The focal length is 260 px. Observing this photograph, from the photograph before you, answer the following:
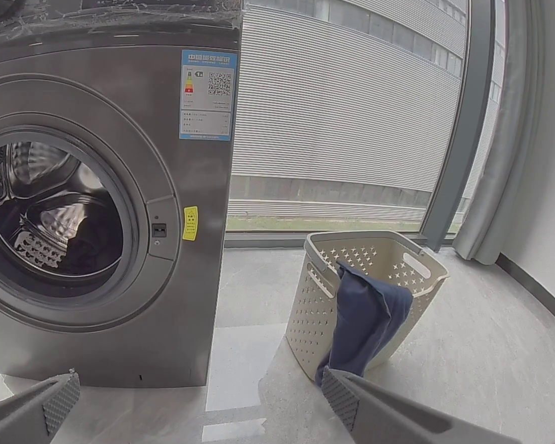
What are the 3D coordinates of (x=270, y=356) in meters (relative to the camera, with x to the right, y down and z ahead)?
(-0.003, 0.396, 0.731)

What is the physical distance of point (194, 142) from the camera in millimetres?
316

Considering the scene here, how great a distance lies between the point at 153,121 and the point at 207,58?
0.101 meters

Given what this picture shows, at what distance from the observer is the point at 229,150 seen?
33.7 centimetres

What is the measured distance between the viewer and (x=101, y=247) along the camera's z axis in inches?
18.13

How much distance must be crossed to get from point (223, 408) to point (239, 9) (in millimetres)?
765

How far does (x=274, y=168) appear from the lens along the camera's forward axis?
1240 mm

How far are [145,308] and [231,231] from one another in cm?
88.2

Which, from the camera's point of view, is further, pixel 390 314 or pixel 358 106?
pixel 358 106

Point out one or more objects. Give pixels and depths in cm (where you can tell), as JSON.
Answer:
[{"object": "beige laundry basket", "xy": [326, 301], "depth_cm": 60.7}, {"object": "drum", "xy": [49, 210]}, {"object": "dark blue garment", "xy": [366, 319], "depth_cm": 49.7}, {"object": "grey washing machine", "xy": [156, 161], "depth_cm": 31.1}]

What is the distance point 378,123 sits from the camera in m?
1.347

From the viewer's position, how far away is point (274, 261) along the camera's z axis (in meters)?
1.217

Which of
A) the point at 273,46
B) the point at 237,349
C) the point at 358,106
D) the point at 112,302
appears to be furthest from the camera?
the point at 358,106

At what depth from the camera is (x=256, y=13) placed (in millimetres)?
921

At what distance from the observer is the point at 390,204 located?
162.7 centimetres

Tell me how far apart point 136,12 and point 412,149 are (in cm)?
160.2

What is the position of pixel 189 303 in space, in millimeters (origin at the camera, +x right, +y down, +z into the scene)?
(-150, 145, 428)

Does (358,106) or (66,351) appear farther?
(358,106)
